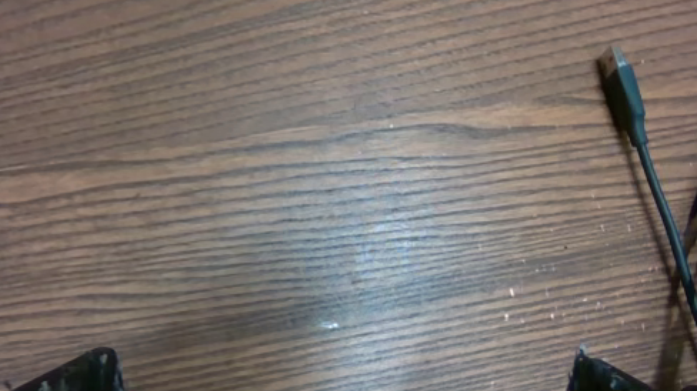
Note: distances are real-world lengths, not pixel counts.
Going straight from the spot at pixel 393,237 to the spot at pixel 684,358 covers 14 cm.
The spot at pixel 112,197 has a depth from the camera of 19 cm.
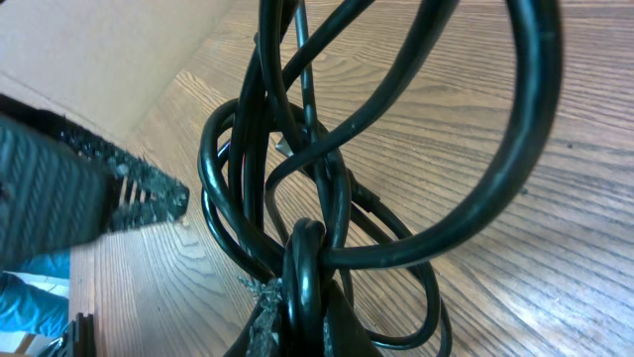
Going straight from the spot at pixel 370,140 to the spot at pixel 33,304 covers 167 cm.
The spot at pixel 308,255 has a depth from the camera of 8 cm.
